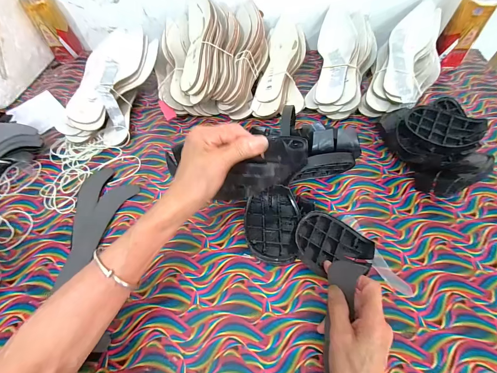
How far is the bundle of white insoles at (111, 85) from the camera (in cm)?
55.5
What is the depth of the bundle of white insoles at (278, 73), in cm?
57.3
